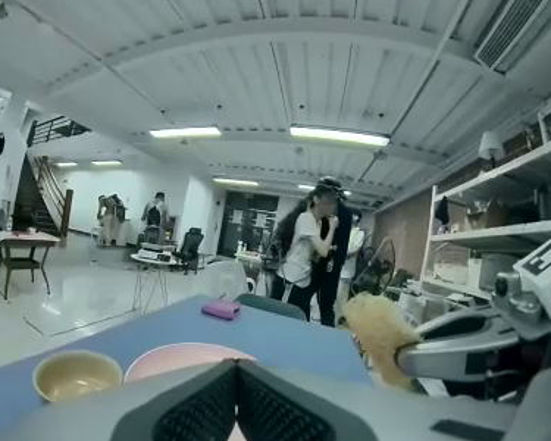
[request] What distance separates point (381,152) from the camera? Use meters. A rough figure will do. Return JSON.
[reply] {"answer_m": 3.1}
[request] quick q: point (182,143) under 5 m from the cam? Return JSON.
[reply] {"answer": true}
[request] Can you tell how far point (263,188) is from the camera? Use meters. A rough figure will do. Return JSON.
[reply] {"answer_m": 4.7}
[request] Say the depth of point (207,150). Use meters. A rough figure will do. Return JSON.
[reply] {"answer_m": 4.2}
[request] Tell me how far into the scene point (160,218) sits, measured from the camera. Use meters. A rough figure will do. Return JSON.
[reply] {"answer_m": 3.8}
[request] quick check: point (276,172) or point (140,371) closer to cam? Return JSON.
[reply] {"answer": "point (140,371)"}
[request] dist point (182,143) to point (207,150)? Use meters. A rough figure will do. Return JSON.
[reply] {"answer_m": 0.7}
